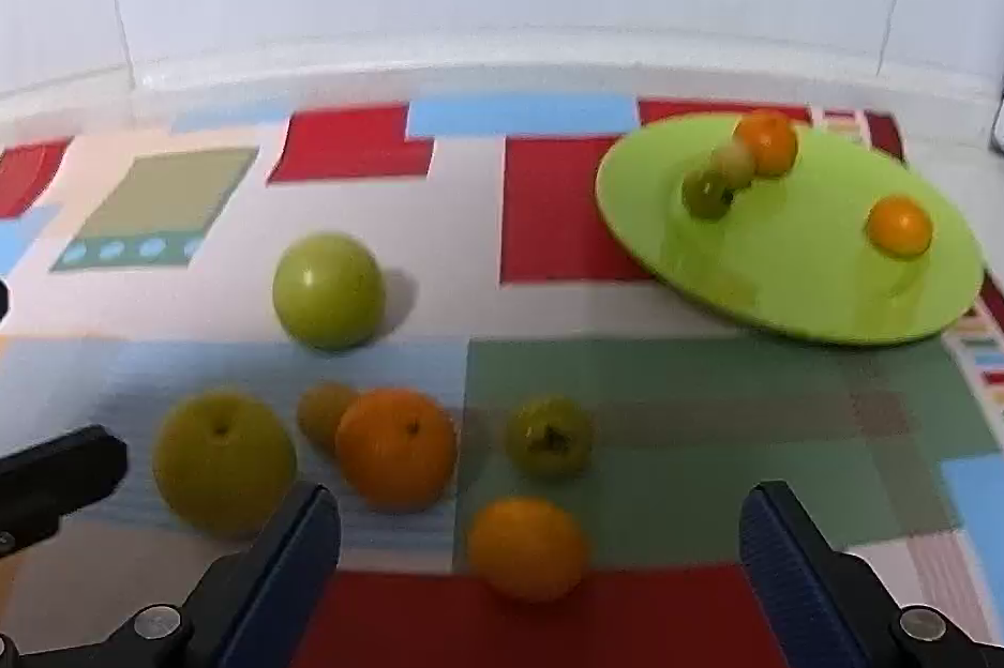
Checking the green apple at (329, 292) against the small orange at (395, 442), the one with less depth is the small orange.
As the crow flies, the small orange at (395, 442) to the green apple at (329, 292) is 8.3 centimeters.
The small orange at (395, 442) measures 3.9 centimeters across.
